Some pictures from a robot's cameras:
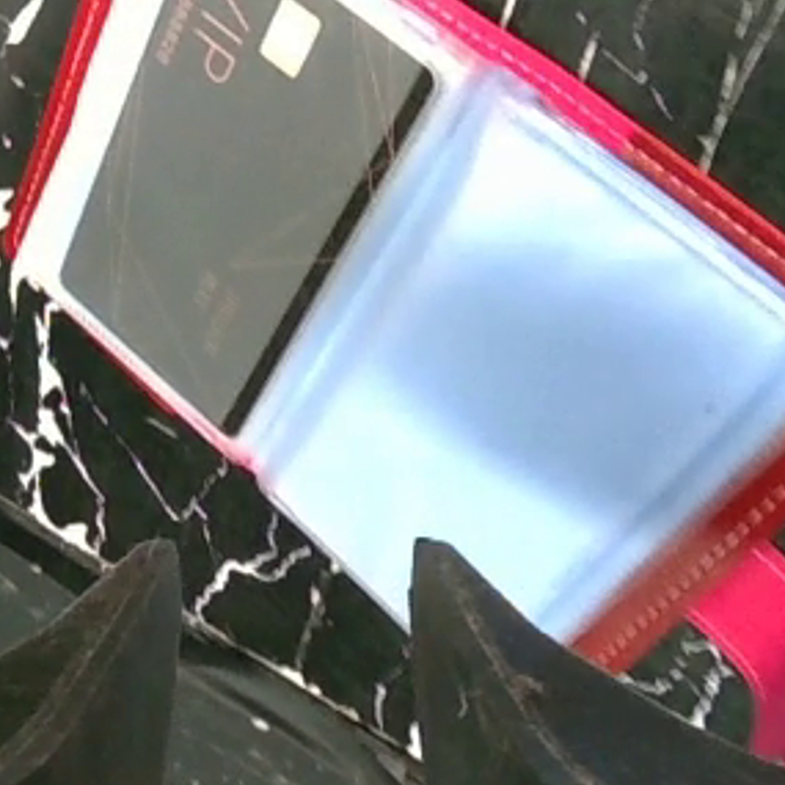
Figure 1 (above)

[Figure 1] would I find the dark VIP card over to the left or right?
left
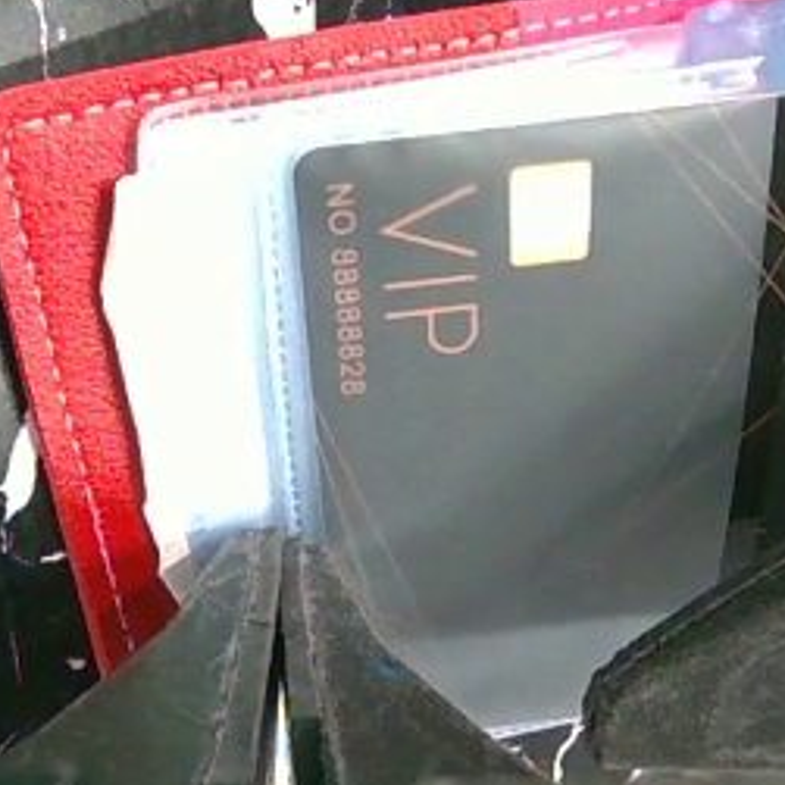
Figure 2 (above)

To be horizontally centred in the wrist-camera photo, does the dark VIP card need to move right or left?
left
